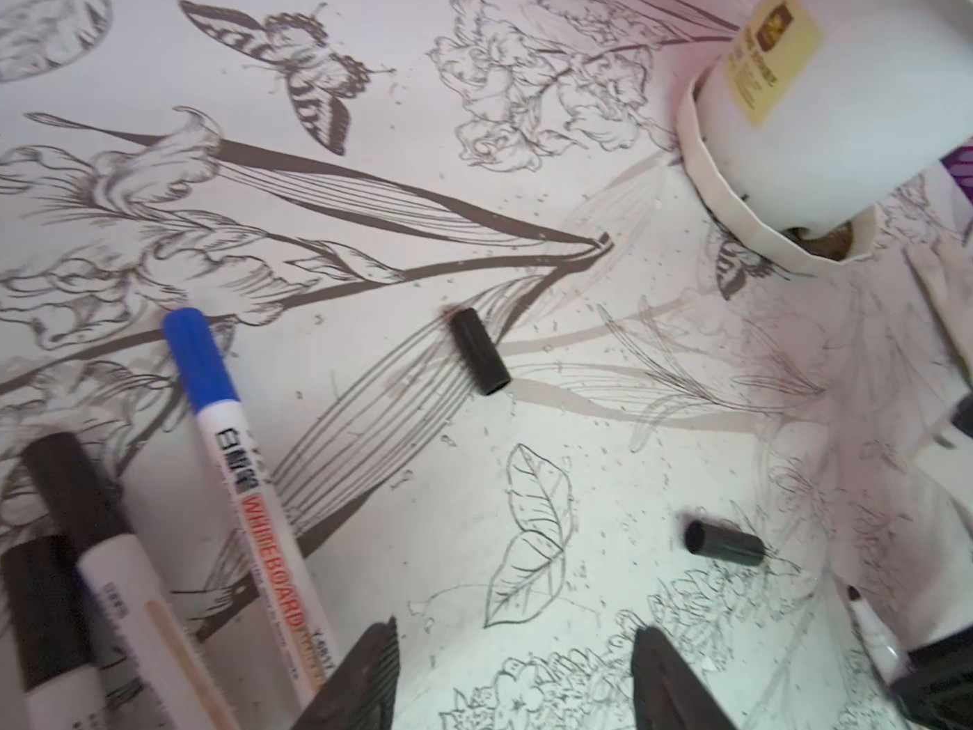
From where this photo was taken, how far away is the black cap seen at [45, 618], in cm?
About 12.1 centimeters.
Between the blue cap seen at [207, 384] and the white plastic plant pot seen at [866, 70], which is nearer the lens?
The blue cap.
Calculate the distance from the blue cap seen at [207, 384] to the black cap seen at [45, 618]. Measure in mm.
About 68 millimeters.
